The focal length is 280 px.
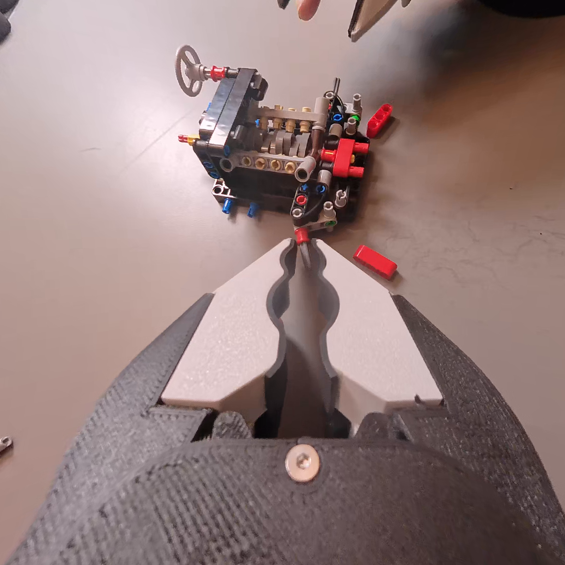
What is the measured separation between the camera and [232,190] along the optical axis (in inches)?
6.46

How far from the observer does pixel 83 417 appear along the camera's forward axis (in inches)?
6.08

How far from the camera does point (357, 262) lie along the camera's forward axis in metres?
0.157

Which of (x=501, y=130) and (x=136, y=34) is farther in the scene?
(x=136, y=34)

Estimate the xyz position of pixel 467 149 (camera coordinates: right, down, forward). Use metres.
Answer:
(0.118, -0.085, 0.166)

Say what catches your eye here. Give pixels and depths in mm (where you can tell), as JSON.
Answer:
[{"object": "grey steering wheel", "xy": [188, 74], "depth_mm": 153}, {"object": "lego model", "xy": [277, 149], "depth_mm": 146}, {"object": "grey axle", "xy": [306, 256]}]

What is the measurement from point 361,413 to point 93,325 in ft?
0.516

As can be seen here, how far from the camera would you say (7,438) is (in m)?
0.154

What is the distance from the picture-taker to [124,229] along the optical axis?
0.602 feet

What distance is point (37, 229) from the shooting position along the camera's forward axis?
0.192m

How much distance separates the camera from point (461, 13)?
199mm

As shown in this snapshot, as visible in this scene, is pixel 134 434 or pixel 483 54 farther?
pixel 483 54

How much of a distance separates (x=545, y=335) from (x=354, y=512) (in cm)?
14.8

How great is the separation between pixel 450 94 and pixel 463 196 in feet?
0.268

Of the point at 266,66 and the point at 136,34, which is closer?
the point at 266,66

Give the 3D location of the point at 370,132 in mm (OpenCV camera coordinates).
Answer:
(57, -97, 173)

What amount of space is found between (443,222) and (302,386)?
0.394 ft

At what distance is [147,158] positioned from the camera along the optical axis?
0.197 meters
